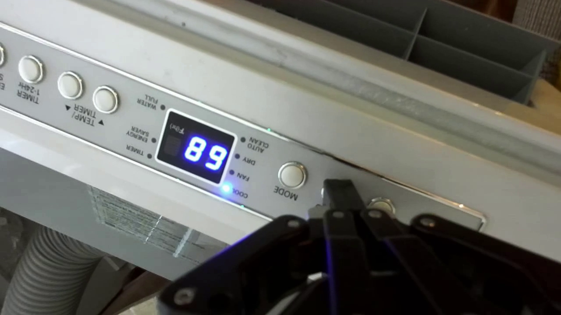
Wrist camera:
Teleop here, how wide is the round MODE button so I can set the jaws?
15 millimetres
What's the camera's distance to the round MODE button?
176 millimetres
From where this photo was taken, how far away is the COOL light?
185 millimetres
